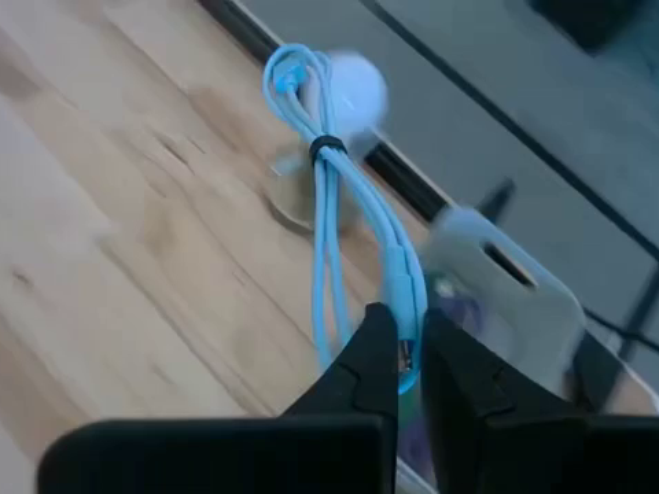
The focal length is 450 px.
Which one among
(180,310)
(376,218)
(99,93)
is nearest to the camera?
(376,218)

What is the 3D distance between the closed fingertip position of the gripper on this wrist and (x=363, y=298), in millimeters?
285

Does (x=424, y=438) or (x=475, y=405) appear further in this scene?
(x=424, y=438)

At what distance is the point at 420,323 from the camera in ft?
0.313

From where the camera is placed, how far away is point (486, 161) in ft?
5.785

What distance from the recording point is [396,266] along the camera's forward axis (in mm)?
110

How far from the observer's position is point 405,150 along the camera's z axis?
1.687 m

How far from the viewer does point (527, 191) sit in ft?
5.679

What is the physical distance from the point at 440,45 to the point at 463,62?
0.137 meters

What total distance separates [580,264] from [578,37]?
146.5 cm

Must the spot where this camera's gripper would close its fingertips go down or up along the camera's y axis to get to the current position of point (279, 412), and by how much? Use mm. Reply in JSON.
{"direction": "down", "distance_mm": 103}

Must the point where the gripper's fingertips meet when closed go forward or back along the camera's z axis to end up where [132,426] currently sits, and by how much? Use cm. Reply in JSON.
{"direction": "back", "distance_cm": 7.1}

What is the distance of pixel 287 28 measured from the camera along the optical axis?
187.3 cm

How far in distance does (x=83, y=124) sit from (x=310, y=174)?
0.688 ft

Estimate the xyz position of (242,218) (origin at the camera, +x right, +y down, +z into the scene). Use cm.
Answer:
(-7.6, -2.5, 40.4)

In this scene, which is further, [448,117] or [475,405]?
[448,117]

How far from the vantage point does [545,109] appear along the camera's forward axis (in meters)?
2.010

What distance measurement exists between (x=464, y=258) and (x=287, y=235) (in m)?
0.159

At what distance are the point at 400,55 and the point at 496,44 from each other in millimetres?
584

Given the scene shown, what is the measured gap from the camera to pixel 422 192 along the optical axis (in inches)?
17.44

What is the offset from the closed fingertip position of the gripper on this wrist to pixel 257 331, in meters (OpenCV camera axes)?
(-0.075, 0.048, 0.251)

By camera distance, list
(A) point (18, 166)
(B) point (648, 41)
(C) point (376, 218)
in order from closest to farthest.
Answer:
1. (C) point (376, 218)
2. (A) point (18, 166)
3. (B) point (648, 41)

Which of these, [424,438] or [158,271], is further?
[158,271]

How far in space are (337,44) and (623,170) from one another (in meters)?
1.408

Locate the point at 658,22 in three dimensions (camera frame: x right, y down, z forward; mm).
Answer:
(1994, -1364, 2549)

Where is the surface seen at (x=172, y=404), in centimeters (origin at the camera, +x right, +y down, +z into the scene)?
(-11.0, 11.1, 32.2)

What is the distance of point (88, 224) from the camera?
37.1 centimetres
